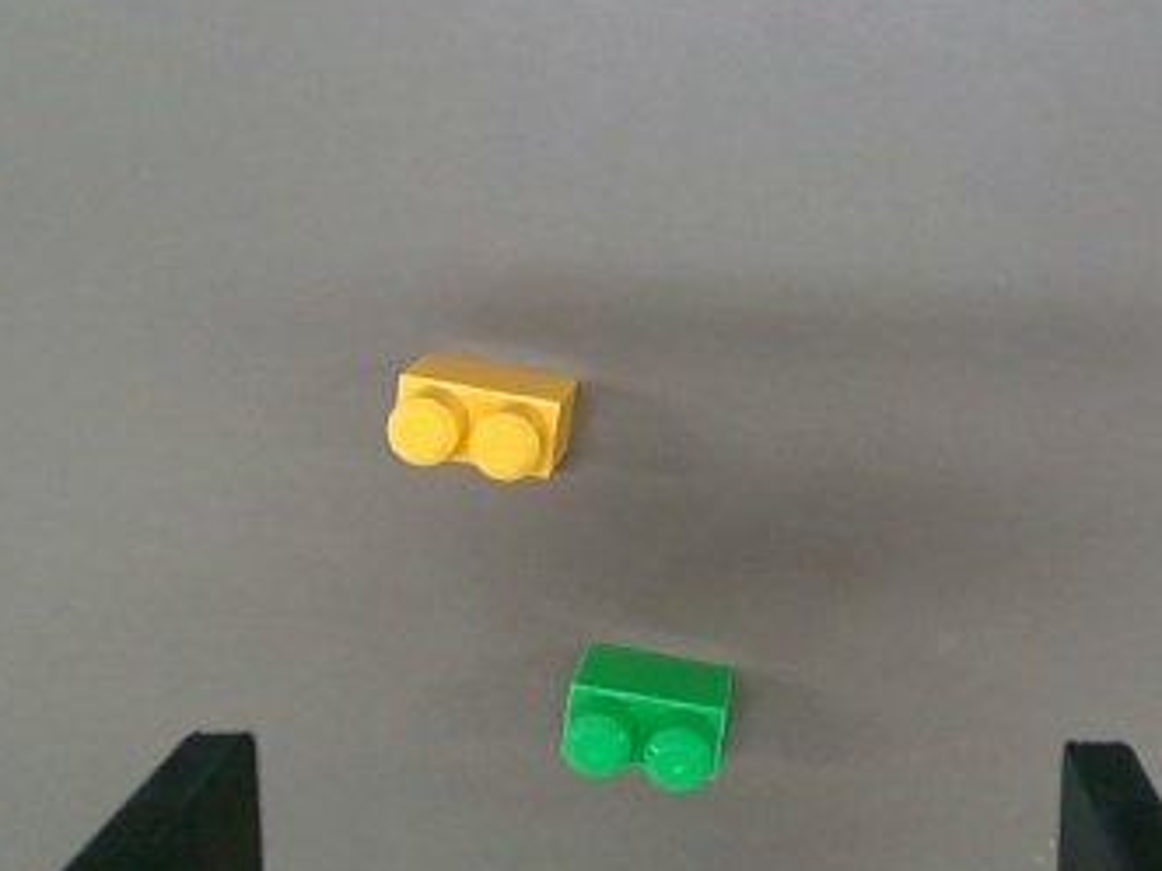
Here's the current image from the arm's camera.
the yellow block at 481,414 overall length - 6.5 centimeters.
length estimate for the green brick at 645,711 - 6.3 centimeters.
the green brick at 645,711 span across - 4.3 centimeters.
depth at the green brick at 645,711 - 52.9 centimeters.
the green brick at 645,711 ↔ the yellow block at 481,414 distance - 13.4 centimeters.
